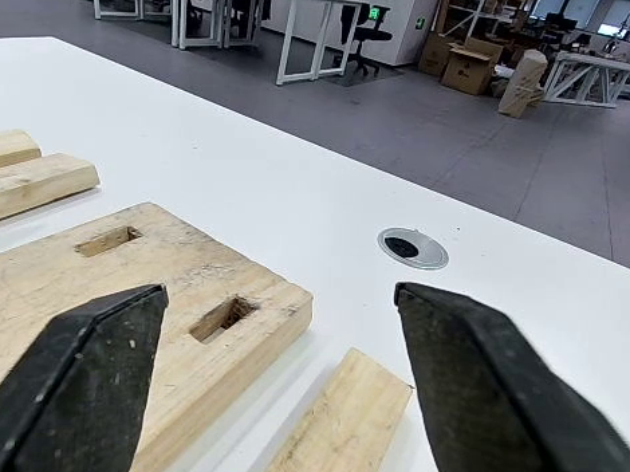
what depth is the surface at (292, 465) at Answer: 14.6 cm
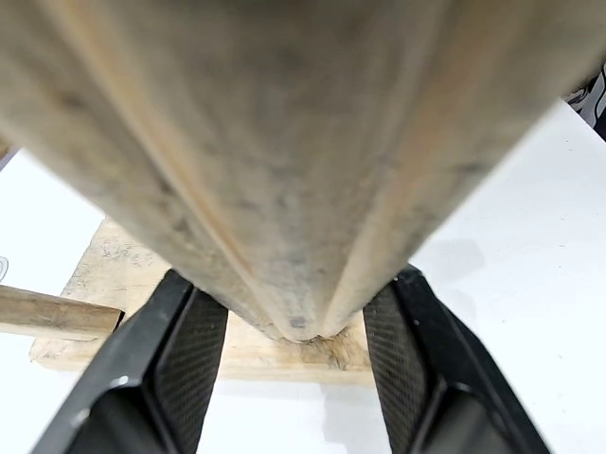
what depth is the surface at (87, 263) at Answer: 20.0 cm
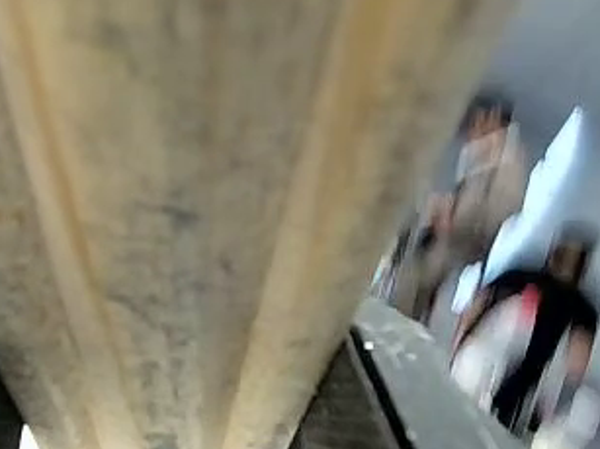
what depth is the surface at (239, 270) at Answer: 5.7 cm
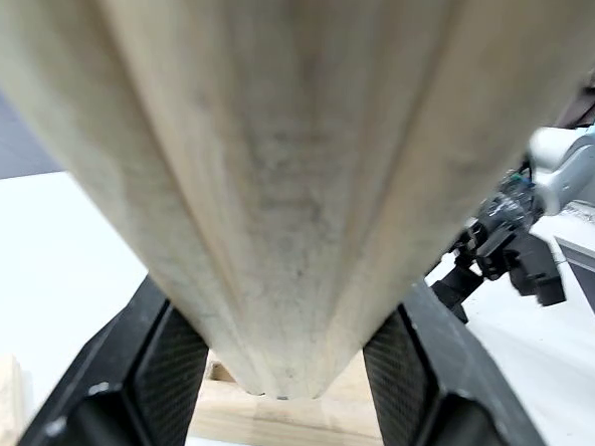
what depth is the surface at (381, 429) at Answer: 6.8 cm
